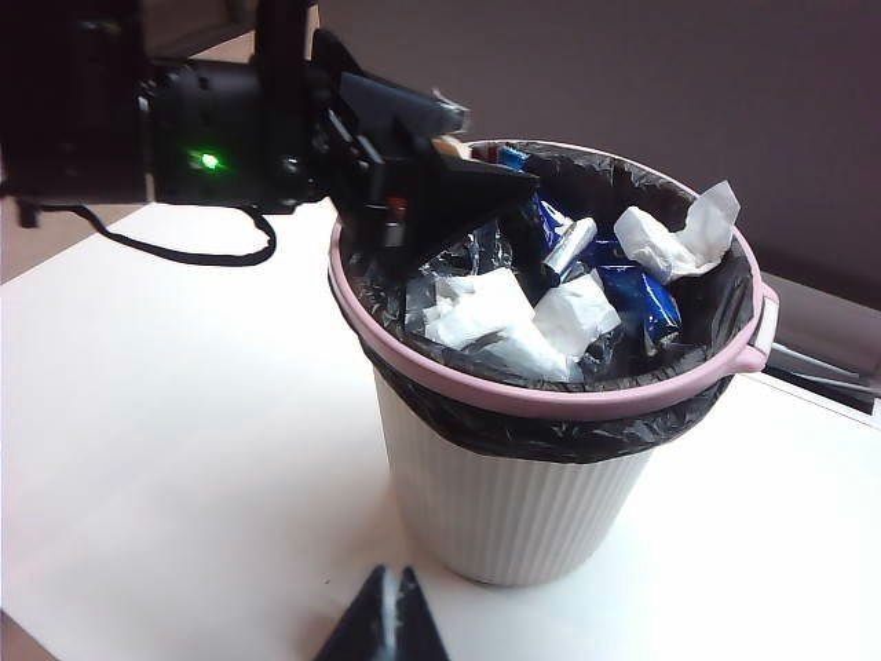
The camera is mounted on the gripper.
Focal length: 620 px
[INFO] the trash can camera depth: 14.0 in
